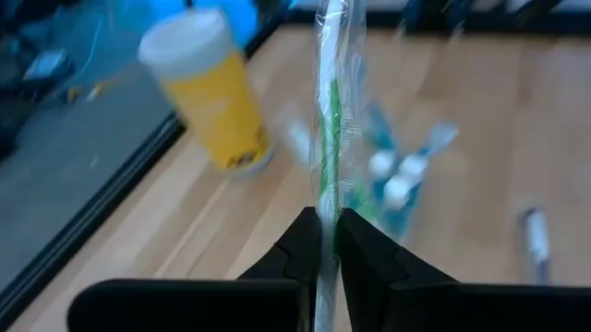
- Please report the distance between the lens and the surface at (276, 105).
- It's roughly 22 in from the lens.
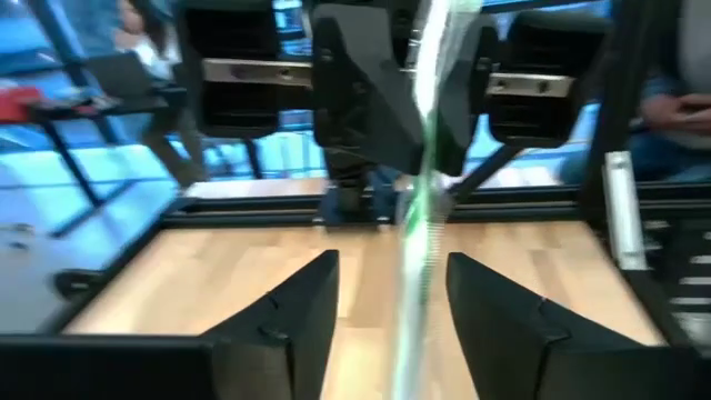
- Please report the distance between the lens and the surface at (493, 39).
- It's roughly 6 in from the lens.
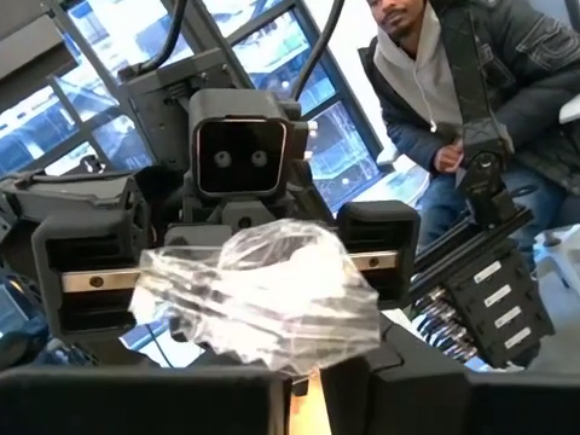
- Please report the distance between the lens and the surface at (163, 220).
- It's roughly 11 in from the lens.
